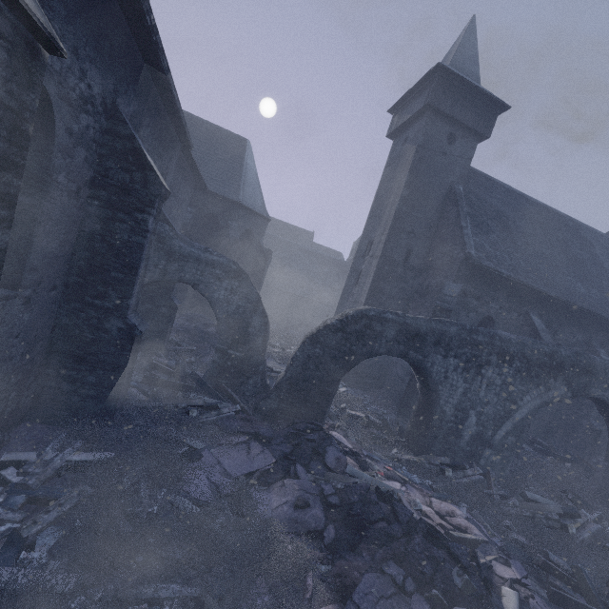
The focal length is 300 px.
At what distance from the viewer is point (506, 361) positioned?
9.00 metres

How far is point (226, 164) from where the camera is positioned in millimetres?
19250

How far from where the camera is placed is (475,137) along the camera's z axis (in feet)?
49.3

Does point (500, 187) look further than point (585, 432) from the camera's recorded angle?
Yes

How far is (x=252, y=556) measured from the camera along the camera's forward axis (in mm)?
4102

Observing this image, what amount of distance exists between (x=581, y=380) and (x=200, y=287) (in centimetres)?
1194

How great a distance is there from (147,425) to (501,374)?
31.2ft

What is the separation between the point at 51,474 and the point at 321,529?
4214mm

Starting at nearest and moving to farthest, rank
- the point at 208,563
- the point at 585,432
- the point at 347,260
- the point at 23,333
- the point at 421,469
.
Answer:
the point at 208,563
the point at 23,333
the point at 421,469
the point at 585,432
the point at 347,260

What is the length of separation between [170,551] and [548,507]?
30.4ft

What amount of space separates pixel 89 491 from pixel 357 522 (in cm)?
419

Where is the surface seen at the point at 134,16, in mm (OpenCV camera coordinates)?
(-2606, -4416, 4672)

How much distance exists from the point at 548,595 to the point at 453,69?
18464 millimetres

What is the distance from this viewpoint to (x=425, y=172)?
14.6 metres

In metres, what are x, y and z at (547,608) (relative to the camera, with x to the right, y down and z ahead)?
(4.18, 5.23, 5.24)

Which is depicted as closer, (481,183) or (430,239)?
(430,239)

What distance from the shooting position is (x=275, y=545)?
4.38 metres

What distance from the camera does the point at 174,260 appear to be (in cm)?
850

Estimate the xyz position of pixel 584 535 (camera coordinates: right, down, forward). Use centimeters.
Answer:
(690, 568, 750)

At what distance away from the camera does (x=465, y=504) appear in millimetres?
7578

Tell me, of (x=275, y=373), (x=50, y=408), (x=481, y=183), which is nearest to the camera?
(x=50, y=408)

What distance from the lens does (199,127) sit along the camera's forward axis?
19.7 metres

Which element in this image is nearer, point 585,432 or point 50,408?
point 50,408
